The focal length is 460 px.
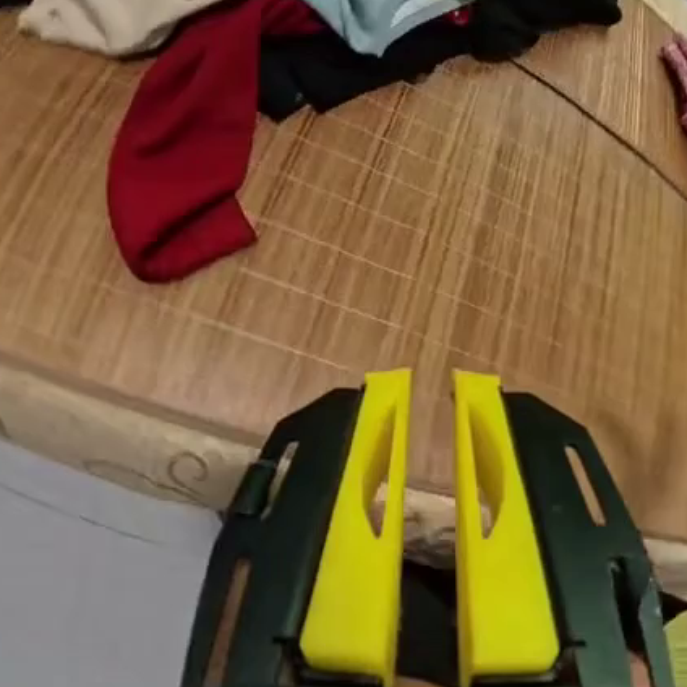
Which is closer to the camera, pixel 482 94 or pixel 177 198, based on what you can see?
pixel 177 198

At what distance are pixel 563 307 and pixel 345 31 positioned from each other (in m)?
0.464

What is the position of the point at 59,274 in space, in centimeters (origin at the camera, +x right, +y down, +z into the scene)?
(-30.4, -7.7, 44.1)

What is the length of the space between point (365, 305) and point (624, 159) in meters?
0.597

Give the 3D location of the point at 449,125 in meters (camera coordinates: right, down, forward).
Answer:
(0.141, -0.314, 0.603)

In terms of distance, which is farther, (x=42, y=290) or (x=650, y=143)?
(x=650, y=143)

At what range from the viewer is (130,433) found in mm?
443

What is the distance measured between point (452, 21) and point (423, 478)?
0.598 metres

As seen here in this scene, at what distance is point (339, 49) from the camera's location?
20.75 inches

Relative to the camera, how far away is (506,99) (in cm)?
64.4

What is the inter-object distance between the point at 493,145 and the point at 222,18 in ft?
1.334

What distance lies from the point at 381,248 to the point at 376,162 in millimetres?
119

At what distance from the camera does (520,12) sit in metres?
0.613

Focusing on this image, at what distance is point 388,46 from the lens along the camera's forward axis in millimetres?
542

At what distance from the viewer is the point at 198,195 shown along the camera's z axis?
1.519ft

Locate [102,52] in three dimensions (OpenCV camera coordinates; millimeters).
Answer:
(-313, -363, 475)

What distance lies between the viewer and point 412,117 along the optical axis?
23.19 inches

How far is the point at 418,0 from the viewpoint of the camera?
1.636 feet

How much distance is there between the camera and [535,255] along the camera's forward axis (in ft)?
1.967

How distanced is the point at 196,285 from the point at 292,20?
331mm
